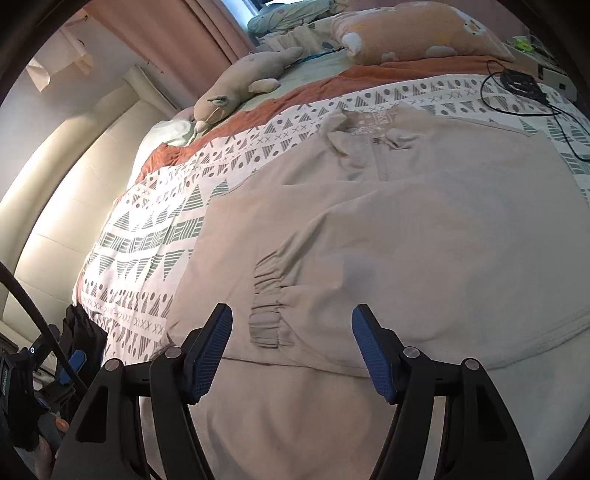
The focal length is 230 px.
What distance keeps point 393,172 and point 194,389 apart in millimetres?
241

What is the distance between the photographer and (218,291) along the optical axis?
0.253 meters

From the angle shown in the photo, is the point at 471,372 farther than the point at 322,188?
No

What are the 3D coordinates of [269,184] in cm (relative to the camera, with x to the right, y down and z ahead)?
(-2.6, -8.9, 30.0)

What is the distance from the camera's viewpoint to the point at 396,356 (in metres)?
0.074

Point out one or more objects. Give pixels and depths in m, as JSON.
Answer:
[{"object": "large beige jacket", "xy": [423, 207], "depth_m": 0.178}]

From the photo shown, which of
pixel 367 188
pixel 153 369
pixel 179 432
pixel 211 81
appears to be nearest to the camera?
pixel 179 432

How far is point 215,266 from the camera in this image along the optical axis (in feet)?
0.910

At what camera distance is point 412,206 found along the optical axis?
184 millimetres

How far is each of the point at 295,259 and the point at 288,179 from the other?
0.397 feet

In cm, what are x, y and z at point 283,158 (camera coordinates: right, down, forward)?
(-0.9, -13.6, 32.0)

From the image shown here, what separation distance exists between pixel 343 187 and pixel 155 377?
9.06 inches

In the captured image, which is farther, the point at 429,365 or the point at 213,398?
the point at 213,398

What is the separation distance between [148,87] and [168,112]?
8.49 inches

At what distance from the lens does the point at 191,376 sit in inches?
2.63

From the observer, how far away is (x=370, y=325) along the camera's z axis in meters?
0.093

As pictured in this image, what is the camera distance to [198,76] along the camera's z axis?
107.0 centimetres

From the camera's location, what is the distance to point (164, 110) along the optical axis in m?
1.001
